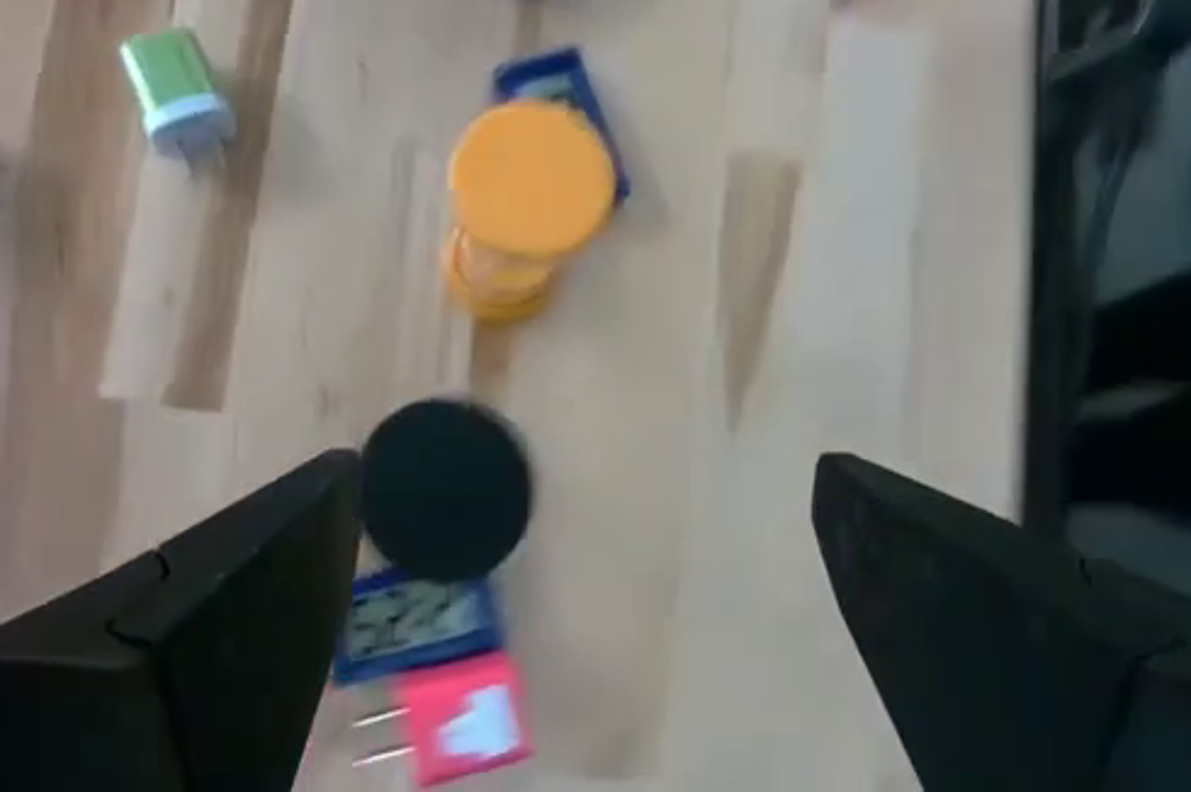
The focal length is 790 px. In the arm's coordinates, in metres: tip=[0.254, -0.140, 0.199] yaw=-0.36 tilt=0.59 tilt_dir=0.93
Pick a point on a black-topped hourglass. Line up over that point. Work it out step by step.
Black-topped hourglass: at (448, 482)
Going straight down, the gripper lands at: (490, 515)
Gap right in the picture: about -0.011 m
Gap up in the picture: about 0.009 m
Picture right, in the arm's axes = (cos(yaw), sin(yaw)) = (cos(-0.36), sin(-0.36)) = (0.936, -0.352)
Picture up, in the arm's axes = (-sin(yaw), cos(yaw)) = (0.352, 0.936)
Move = gap right * picture right + gap up * picture up = -0.011 * (0.936, -0.352) + 0.009 * (0.352, 0.936) = (-0.007, 0.012) m
Goal = tip + move = (0.254, -0.140) + (-0.007, 0.012) = (0.247, -0.128) m
Length of the move = sqrt((-0.007)^2 + 0.012^2) = 0.014 m
Already lined up (within 0.02 m)? 0.014 < 0.02, so yes
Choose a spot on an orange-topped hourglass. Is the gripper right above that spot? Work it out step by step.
Orange-topped hourglass: at (528, 180)
Going straight down, the gripper lands at: (490, 515)
Gap right in the picture: about 0.009 m
Gap up in the picture: about 0.088 m
Picture right, in the arm's axes = (cos(yaw), sin(yaw)) = (cos(-0.36), sin(-0.36)) = (0.936, -0.352)
Picture up, in the arm's axes = (-sin(yaw), cos(yaw)) = (0.352, 0.936)
Move = gap right * picture right + gap up * picture up = 0.009 * (0.936, -0.352) + 0.088 * (0.352, 0.936) = (0.039, 0.079) m
Goal = tip + move = (0.254, -0.140) + (0.039, 0.079) = (0.293, -0.061) m
Length of the move = sqrt(0.039^2 + 0.079^2) = 0.088 m
Lined up (within 0.02 m)? 0.088 >= 0.02, so no
